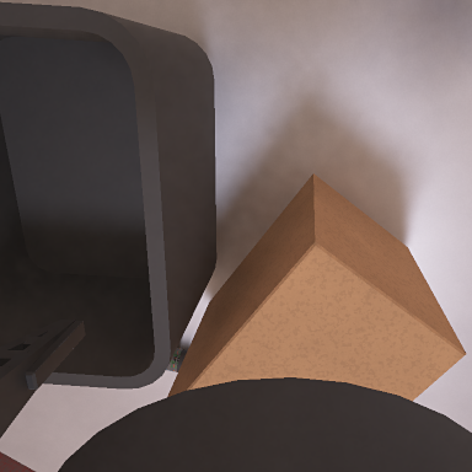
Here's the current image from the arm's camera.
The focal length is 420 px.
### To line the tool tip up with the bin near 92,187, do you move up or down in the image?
up

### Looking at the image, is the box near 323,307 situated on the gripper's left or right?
right

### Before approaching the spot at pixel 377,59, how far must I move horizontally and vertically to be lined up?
right by 4cm; up by 7cm

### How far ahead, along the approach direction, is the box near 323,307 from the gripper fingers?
3cm

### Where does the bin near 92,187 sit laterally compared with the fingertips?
left by 11cm

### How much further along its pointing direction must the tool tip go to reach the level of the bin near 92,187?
13cm

